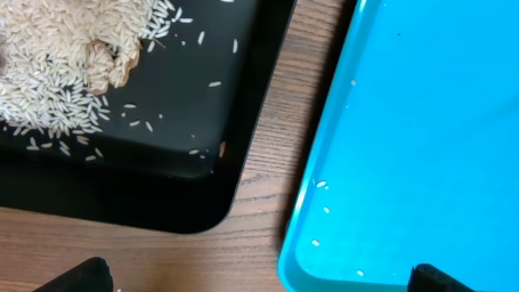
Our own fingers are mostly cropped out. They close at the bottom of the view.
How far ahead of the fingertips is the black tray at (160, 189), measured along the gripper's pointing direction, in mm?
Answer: 121 mm
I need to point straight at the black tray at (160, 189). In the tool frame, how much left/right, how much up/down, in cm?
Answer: left by 6.1 cm and down by 5.1 cm
